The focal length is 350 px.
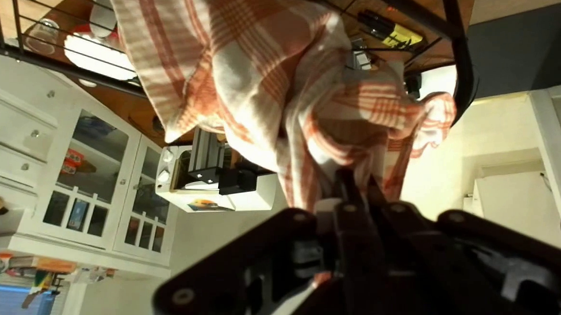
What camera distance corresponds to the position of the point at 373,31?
0.726 m

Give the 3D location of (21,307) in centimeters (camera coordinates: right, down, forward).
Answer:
(-154.7, 89.5, 214.2)

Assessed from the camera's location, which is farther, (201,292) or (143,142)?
(143,142)

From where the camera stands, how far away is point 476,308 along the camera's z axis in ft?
0.238

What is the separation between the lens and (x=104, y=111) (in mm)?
2380

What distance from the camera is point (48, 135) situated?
1969 mm

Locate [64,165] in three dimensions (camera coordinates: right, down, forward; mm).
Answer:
(-1276, 49, 2109)

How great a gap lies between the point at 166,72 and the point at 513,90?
2.321 m

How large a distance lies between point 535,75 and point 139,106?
201.9 cm

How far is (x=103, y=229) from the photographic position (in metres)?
2.222

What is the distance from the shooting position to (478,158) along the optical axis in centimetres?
292.1

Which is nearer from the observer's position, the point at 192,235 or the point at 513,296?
the point at 513,296

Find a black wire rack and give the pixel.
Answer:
(463, 63)

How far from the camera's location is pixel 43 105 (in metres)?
1.973

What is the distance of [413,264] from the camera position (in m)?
0.098

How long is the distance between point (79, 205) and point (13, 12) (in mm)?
1647

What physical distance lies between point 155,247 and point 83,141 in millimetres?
896

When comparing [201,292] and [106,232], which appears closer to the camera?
[201,292]

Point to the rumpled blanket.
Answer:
(252, 54)
